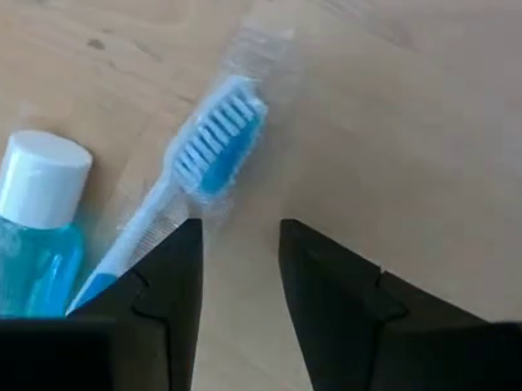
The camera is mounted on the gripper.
How far must the fingertips go to be at the blue-bristled wrapped toothbrush?
A. 20 millimetres
B. 9 millimetres
A.

The teal toothpaste tube on the left side of the tool?
A. No
B. Yes
B.

Need the vertical delta between the gripper's pointing axis and the teal toothpaste tube in gripper coordinates. In mm, please.
down by 6 millimetres

What distance is the teal toothpaste tube from the camera at?
A. 241 millimetres
B. 115 millimetres
B.

